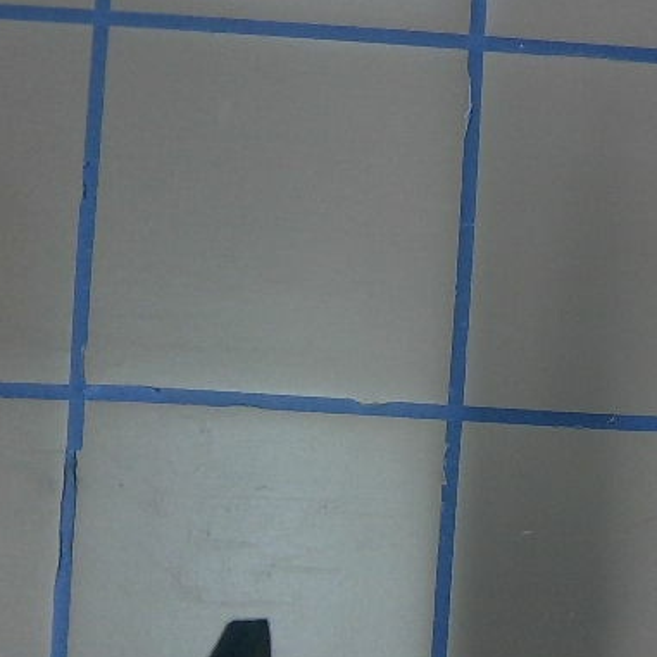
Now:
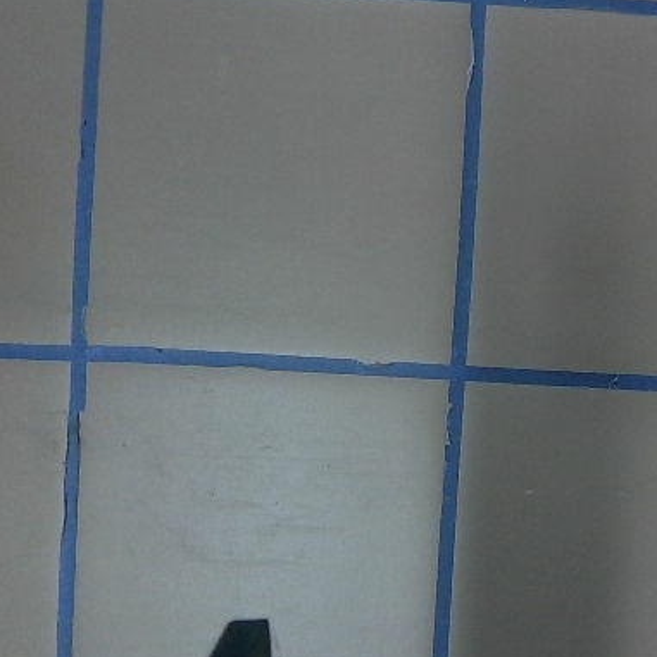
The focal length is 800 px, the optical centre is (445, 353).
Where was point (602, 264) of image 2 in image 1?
[598, 305]
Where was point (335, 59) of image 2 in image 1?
[335, 103]
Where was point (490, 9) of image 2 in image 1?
[487, 55]
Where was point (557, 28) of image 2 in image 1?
[553, 74]
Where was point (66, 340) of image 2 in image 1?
[64, 379]
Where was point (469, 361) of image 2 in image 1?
[467, 401]
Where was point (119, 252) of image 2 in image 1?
[119, 292]
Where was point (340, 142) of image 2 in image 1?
[339, 184]
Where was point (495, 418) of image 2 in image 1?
[492, 458]
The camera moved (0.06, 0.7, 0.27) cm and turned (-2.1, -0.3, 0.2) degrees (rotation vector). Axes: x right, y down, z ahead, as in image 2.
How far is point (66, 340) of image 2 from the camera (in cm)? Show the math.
Match in image 1: (64, 379)
Lens distortion: small
Corrected for the turn = (64, 379) rotated by (2.1, 0.3, -0.2) degrees = (69, 351)
Shift in y = 351 - 340 = 11 px
Pixels from centre = 351 - 353 = -2 px
Depth = (focal length × move down - pixels from centre × move ahead) / shift = (800 × 0.7 - (-2) × 0.27) / 11 = (560 - (-0.54)) / 11 = 560.54 / 11 = 51.0 cm
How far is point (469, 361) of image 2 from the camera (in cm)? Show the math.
Match in image 1: (467, 401)
Lens distortion: small
Corrected for the turn = (467, 401) rotated by (2.1, 0.3, -0.2) degrees = (471, 372)
Shift in y = 372 - 361 = 11 px
Pixels from centre = 372 - 353 = 19 px
Depth = (focal length × move down - pixels from centre × move ahead) / shift = (800 × 0.7 - 19 × 0.27) / 11 = (560 - 5.13) / 11 = 554.87 / 11 = 50.4 cm
